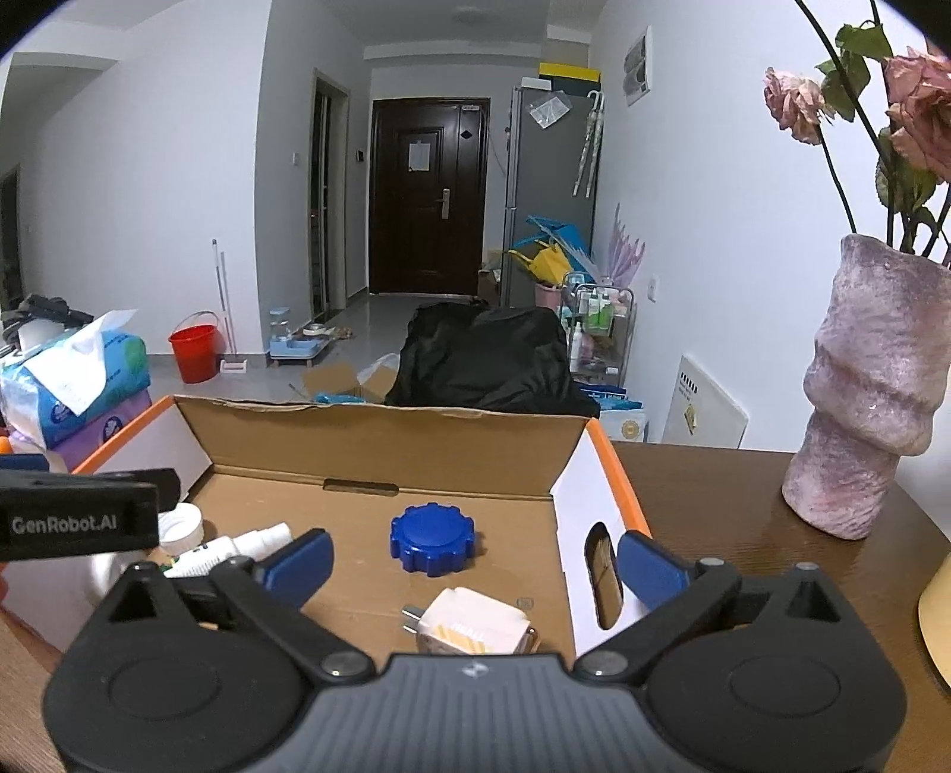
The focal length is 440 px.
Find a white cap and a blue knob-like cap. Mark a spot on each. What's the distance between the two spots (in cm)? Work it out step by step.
White cap: pixel (249, 546), depth ≈ 22.6 cm
Blue knob-like cap: pixel (434, 540), depth ≈ 25.3 cm
Difference in the image plane ≈ 10.7 cm
Depth difference = 25.3 - 22.6 = 2.7 cm
Straight-line distance = √(difference in the image plane² + depth difference²) = √(10.7² + 2.7²) = 11.0 cm
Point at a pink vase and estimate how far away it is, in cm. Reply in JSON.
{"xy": [840, 473], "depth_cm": 26.6}
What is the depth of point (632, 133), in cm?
162.5
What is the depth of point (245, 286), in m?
2.268
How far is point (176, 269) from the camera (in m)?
2.177
